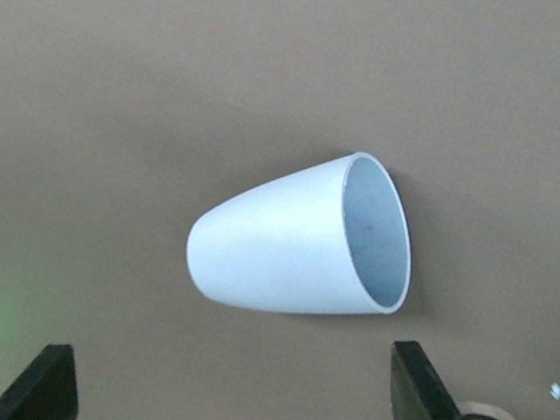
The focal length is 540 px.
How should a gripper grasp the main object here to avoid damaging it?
Gently, across its outer sides
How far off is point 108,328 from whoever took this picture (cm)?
40.5
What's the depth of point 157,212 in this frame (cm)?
36.4
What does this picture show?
A pale blue-white tapered cup lies on its side on a plain surface, with its open end facing right and dark gripper fingers at the bottom edge.
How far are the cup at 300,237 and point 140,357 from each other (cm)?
21.3
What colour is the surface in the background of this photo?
Grey
